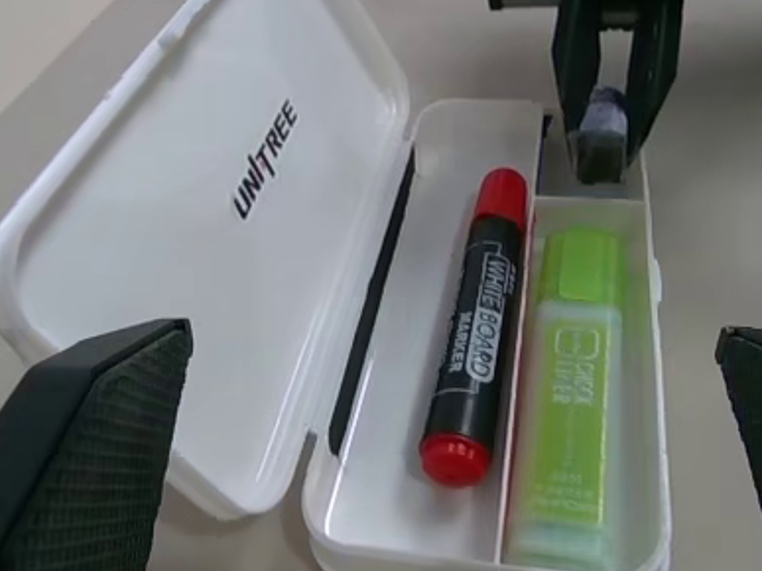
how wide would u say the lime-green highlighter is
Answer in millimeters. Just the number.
25
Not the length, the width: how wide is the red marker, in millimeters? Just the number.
17
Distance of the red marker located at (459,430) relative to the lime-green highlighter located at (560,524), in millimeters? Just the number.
34
